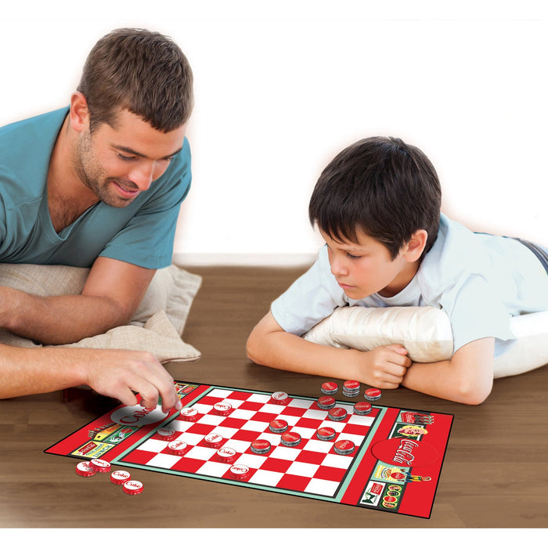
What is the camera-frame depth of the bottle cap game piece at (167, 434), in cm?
139.3
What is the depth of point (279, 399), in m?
1.583
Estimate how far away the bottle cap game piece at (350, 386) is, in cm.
160.8
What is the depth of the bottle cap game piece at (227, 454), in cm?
129.7
